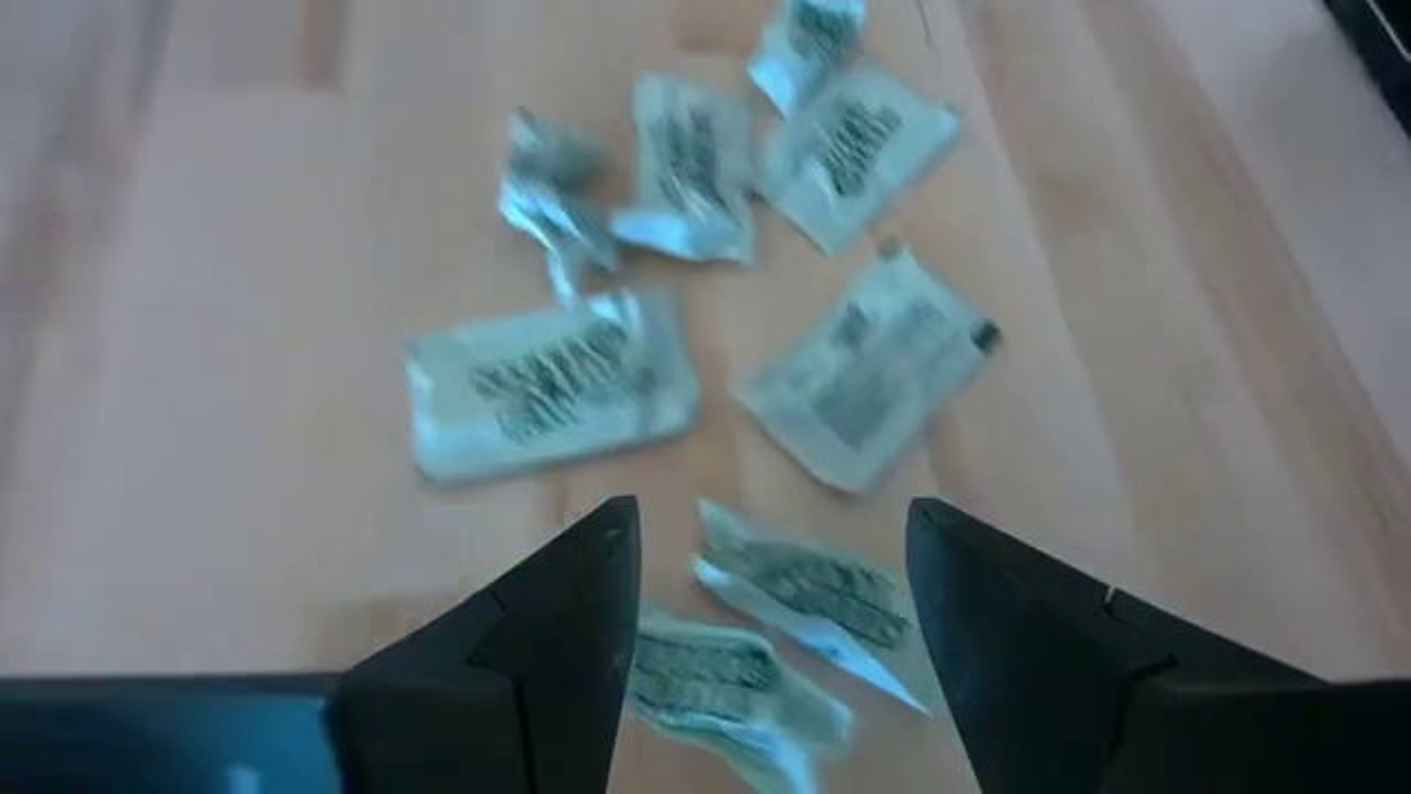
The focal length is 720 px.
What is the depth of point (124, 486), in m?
0.136
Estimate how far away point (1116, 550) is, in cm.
15.8
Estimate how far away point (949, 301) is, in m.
0.174
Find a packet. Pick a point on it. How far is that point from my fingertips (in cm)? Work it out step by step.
Where the fingertips would meet: at (777, 529), depth ≈ 11.0 cm
Packet: at (854, 146), depth ≈ 19.0 cm
Forward = object depth - fingertip depth = 19.0 - 11.0 = 8.0 cm
Right of the fingertips ≈ 2.8 cm
Down from the fingertips ≈ -8.8 cm
Distance = sqrt(forward^2 + right^2 + down^2) = sqrt(8.0^2 + 2.8^2 + (-8.8)^2) = 12.2 cm
